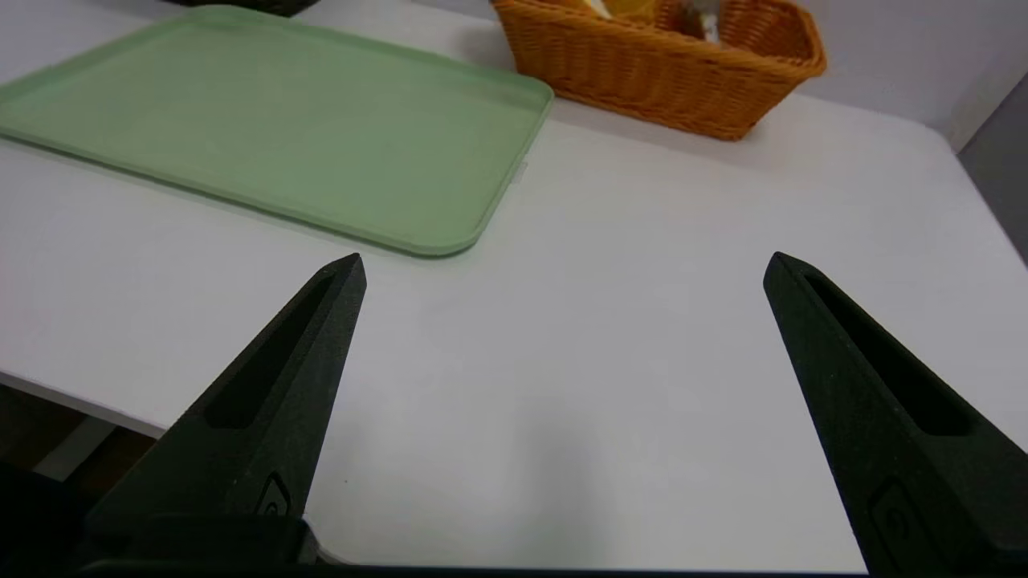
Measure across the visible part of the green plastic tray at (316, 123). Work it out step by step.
Real size ≈ 37.8 cm
Opposite edges: (56, 65), (512, 175)
Size in the image = √((512 − 56)² + (175 − 65)²) = 469 px
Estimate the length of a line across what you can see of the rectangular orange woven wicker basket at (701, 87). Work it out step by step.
Real size ≈ 26.0 cm
Opposite edges: (518, 70), (824, 70)
Size in the image = 824 − 518 = 306 px
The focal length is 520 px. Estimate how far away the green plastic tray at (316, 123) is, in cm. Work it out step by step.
Depth = focal length × real size ÷ size in the image = 520 × 37.8 ÷ 469 = 41.9 cm
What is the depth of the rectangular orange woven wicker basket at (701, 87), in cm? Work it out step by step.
Depth = focal length × real size ÷ size in the image = 520 × 26.0 ÷ 306 = 44.2 cm
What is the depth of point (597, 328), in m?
0.306
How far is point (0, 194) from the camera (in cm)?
32.0
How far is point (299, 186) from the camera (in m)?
0.361
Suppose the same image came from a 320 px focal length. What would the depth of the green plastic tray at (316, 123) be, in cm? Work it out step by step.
Depth = focal length × real size ÷ size in the image = 320 × 37.8 ÷ 469 = 25.8 cm
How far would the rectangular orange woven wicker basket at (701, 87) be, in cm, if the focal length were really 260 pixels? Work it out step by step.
Depth = focal length × real size ÷ size in the image = 260 × 26.0 ÷ 306 = 22.1 cm
